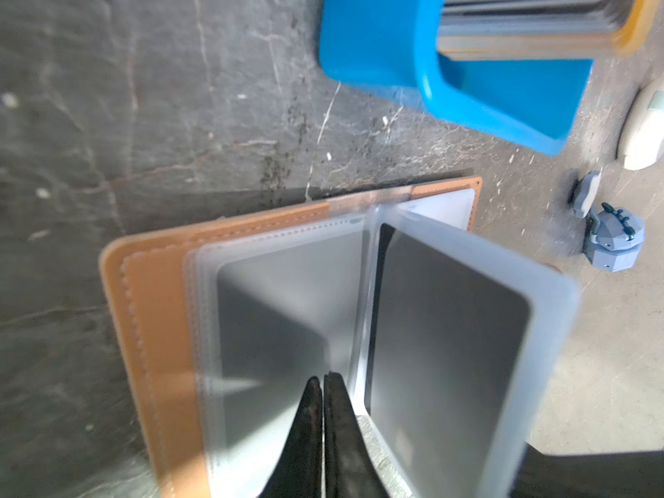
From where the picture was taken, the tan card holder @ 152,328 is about 6 cm away.
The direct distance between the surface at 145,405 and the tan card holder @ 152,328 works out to 2 cm.
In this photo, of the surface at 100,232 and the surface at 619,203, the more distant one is the surface at 619,203.
